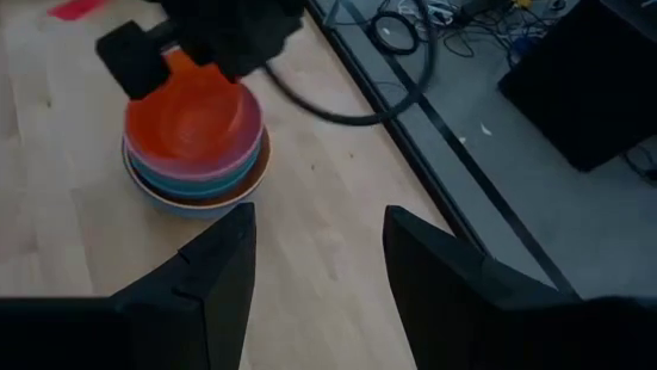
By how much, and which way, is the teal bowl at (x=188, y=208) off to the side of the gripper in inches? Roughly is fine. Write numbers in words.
left: four inches

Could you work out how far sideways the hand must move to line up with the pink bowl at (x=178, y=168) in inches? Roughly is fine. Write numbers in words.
left: four inches

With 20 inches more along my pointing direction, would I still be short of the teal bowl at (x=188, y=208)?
nope

